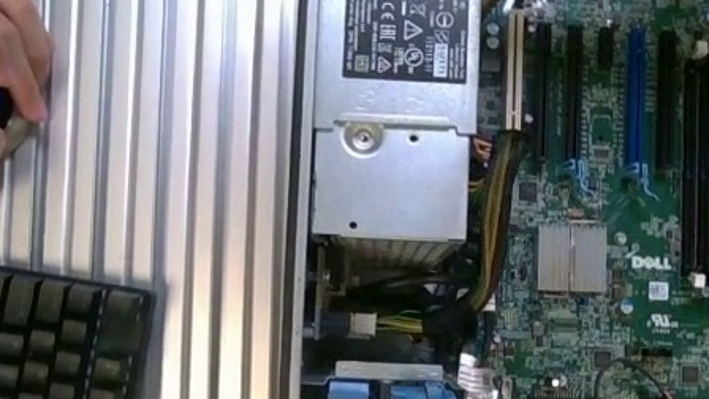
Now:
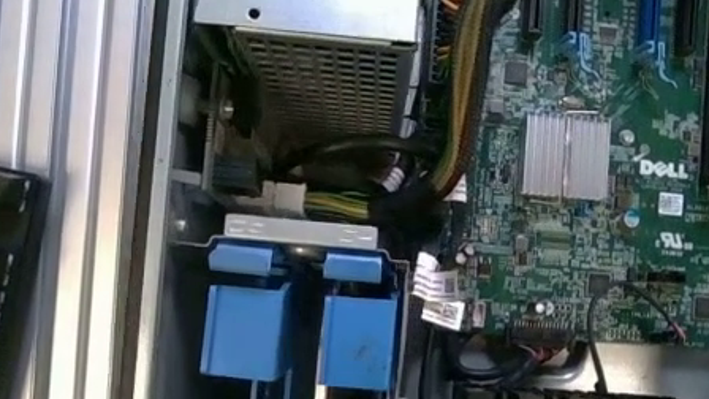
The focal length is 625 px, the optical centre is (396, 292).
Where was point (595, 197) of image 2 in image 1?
[596, 289]
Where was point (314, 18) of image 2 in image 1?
[394, 226]
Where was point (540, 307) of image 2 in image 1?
[555, 382]
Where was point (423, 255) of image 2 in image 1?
[464, 356]
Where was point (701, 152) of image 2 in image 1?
[682, 248]
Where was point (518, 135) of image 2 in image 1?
[532, 241]
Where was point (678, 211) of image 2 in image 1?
[664, 296]
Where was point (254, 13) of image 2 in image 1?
[352, 225]
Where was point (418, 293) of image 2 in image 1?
[462, 386]
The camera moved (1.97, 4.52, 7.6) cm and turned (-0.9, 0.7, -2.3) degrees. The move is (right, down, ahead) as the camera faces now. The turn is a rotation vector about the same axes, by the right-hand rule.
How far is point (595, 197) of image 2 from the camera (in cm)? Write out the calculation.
Match in image 1: (596, 289)
Lens distortion: small
Corrected for the turn = (596, 289) rotated by (0.9, -0.7, 2.3) degrees = (588, 287)
Parallax in y = 287 - 197 = 90 px
Pixels from centre = 287 - 292 = -5 px
Depth = (focal length * move down - pixels from centre * move ahead) / parallax = (625 * 4.52 - (-5) * 7.6) / 90 = (2825 - (-38)) / 90 = 2863 / 90 = 31.8 cm
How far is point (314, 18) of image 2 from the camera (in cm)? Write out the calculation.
Match in image 1: (394, 226)
Lens distortion: small
Corrected for the turn = (394, 226) rotated by (0.9, -0.7, 2.3) degrees = (389, 216)
Parallax in y = 216 - 18 = 198 px
Pixels from centre = 216 - 292 = -76 px
Depth = (focal length * move down - pixels from centre * move ahead) / parallax = (625 * 4.52 - (-76) * 7.6) / 198 = (2825 - (-577.6)) / 198 = 3402.6 / 198 = 17.2 cm
